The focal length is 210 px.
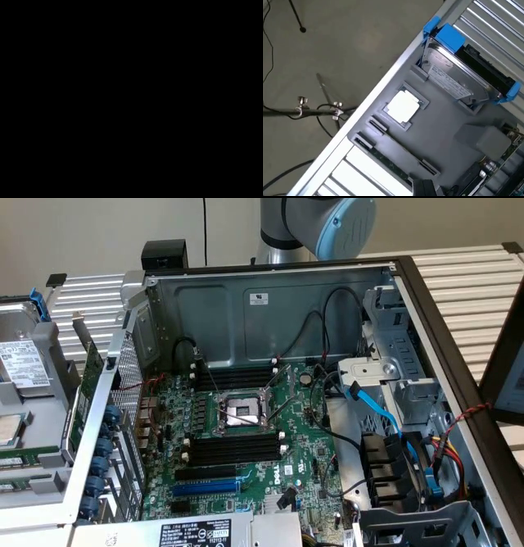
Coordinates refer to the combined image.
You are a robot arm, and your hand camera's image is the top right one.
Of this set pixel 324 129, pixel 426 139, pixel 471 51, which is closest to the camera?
pixel 471 51

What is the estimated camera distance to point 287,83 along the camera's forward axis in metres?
1.281

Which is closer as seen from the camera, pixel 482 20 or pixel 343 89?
pixel 482 20

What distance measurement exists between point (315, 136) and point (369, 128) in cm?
98.9

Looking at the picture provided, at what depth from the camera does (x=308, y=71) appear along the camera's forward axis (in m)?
1.280

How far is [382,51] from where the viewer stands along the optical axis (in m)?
1.263

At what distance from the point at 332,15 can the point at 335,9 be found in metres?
0.044

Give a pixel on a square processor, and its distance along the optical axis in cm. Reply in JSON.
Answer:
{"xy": [403, 107], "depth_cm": 34.1}

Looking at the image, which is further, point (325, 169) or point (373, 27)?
point (373, 27)

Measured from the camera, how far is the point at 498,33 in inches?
14.25

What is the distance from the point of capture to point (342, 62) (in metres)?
1.272

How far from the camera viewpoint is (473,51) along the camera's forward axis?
0.209 metres

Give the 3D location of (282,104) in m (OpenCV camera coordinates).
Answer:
(-0.661, 0.042, 1.269)

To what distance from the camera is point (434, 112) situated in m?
0.349

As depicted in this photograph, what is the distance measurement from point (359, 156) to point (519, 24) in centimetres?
36.7

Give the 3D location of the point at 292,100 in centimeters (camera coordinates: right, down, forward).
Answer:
(-60.1, 1.4, 126.8)

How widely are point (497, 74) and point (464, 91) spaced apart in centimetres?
6.5

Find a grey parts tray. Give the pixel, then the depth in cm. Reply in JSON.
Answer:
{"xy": [449, 122], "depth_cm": 34.6}

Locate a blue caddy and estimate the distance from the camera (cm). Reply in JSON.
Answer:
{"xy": [450, 38], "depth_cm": 20.4}

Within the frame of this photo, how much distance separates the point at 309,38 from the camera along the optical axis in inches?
51.23

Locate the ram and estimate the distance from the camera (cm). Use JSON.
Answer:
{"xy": [390, 161], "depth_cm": 34.6}
